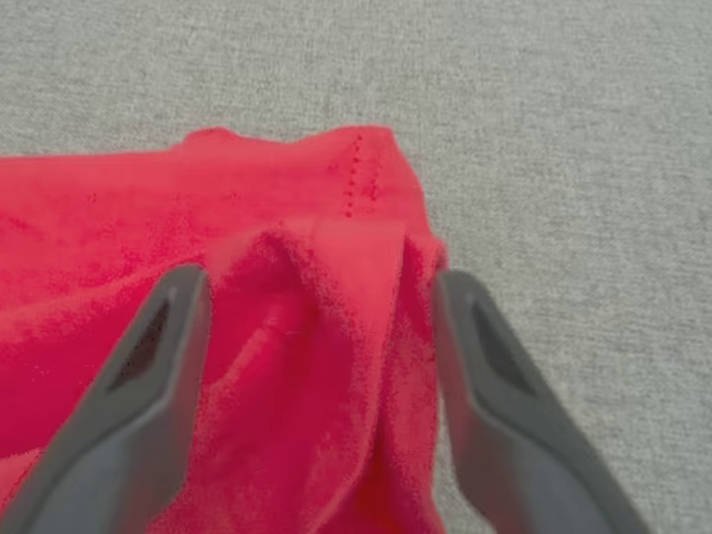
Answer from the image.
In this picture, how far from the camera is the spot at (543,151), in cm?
19.5
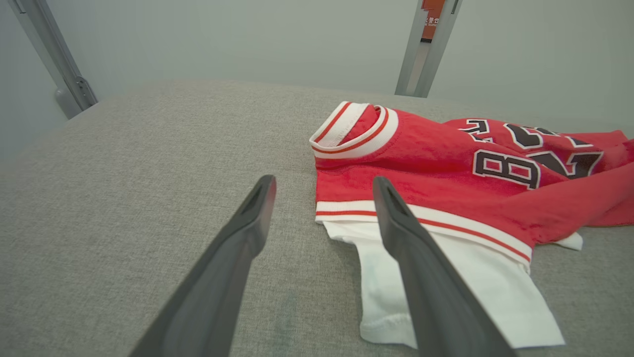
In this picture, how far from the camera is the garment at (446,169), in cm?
21.4
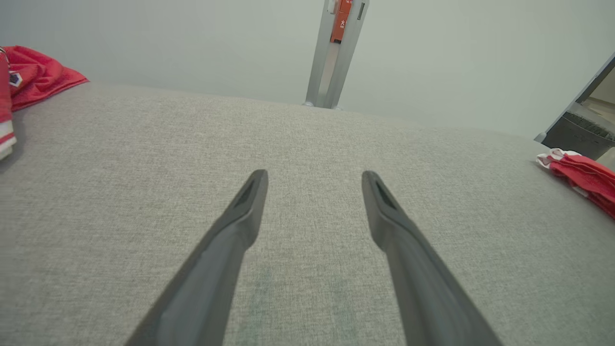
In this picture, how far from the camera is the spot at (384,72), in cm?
64.4
